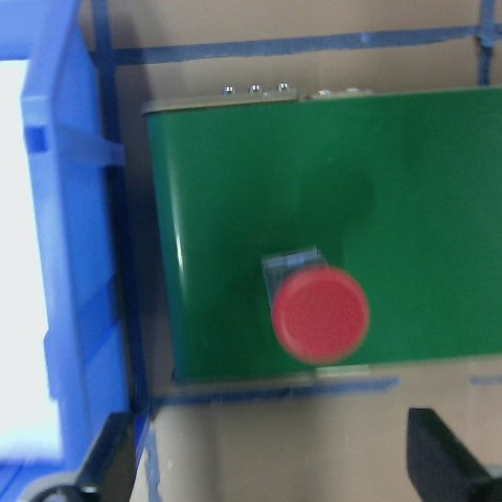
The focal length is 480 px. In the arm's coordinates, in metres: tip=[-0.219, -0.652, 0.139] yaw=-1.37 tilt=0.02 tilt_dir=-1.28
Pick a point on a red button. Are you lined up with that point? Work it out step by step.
Red button: at (321, 307)
Where the gripper would land: (249, 335)
Offset right in the picture ≈ 0.029 m
Offset up in the picture ≈ 0.027 m
Picture right, in the arm's axes = (cos(yaw), sin(yaw)) = (cos(-1.37), sin(-1.37)) = (0.199, -0.980)
Picture up, in the arm's axes = (-sin(yaw), cos(yaw)) = (0.980, 0.199)
Move = offset right × picture right + offset up × picture up = 0.029 × (0.199, -0.980) + 0.027 × (0.980, 0.199) = (0.032, -0.023) m
Target = tip + move = (-0.219, -0.652) + (0.032, -0.023) = (-0.187, -0.675) m
Distance to move = √(0.032² + (-0.023)²) = 0.039 m
Lined up (within 0.02 m)? 0.039 ≥ 0.02, so no
